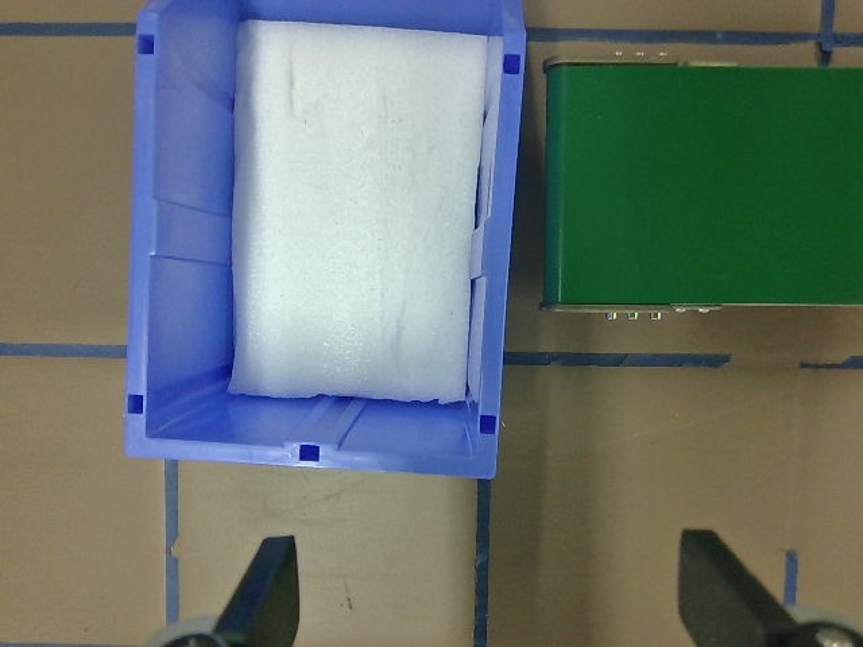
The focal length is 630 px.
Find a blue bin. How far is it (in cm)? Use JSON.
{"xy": [184, 417], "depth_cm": 37.5}
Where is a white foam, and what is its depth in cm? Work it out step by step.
Position in the image: (358, 128)
Edges: (347, 393), (362, 27)
Size in the image = sqrt((362 - 347)**2 + (393 - 27)**2) = 366 px
Physical size ~ 25.3 cm
Depth = focal length * physical size / size in the image = 630 * 25.3 / 366 = 43.5 cm
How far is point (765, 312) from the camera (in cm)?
47.0
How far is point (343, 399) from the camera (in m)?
0.445
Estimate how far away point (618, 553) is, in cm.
48.3
